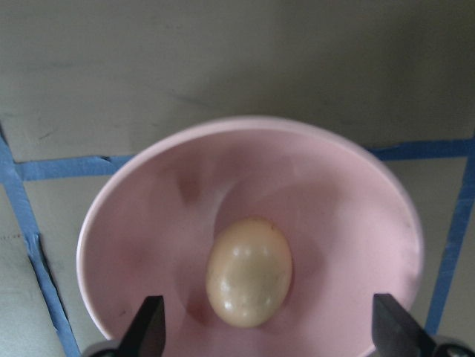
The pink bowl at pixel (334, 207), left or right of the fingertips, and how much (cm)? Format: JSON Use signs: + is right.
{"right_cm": 3.4}
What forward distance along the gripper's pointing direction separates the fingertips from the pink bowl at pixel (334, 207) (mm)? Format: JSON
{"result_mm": 13}
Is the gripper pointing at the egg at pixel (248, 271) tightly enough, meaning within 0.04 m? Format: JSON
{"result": true}
